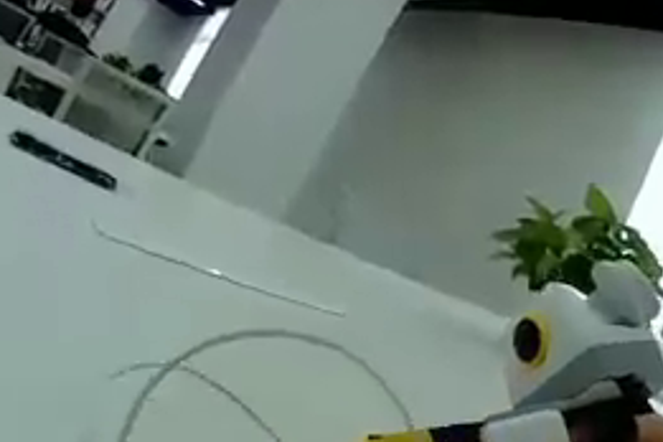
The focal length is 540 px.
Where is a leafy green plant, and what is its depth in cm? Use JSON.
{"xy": [549, 247], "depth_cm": 100.8}
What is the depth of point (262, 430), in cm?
24.5
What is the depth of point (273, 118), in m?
2.710
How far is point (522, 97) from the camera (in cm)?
291.0
